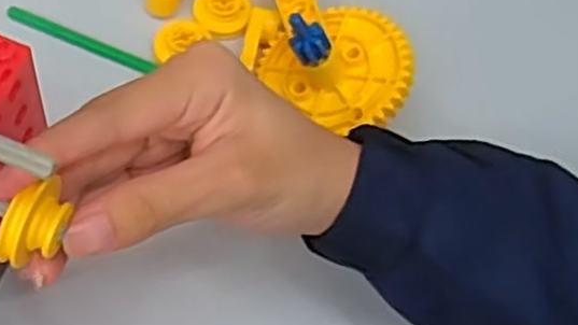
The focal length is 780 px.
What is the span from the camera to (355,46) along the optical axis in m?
0.40

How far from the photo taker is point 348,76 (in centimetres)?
39.6

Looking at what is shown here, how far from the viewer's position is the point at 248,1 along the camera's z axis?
1.423 feet

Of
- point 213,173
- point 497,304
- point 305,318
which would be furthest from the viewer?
point 305,318

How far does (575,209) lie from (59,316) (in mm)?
224

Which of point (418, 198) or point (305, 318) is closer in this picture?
point (418, 198)

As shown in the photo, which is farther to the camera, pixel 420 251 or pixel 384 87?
pixel 384 87

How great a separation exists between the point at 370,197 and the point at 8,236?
0.443ft

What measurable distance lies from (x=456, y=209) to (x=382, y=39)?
12.3cm

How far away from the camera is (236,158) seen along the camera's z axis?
26.5 cm

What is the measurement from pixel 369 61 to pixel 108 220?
0.612 ft

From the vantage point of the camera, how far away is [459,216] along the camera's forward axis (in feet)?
1.00

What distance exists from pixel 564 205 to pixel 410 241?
70 mm

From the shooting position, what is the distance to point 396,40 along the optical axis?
0.40 meters

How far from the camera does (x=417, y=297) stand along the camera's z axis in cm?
31.5

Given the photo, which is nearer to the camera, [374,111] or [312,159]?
[312,159]

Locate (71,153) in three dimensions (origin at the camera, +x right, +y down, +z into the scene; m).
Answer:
(-0.068, -0.003, 0.239)

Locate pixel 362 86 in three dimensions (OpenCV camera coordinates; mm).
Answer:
(36, -38, 395)

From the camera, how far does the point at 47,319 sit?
0.35m

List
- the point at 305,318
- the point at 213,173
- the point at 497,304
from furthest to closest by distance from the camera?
the point at 305,318 > the point at 497,304 > the point at 213,173

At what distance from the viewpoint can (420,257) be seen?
30.1 cm

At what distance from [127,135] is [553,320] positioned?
16.7 centimetres

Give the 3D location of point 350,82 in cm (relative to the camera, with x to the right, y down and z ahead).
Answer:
(3.0, -4.0, 39.6)
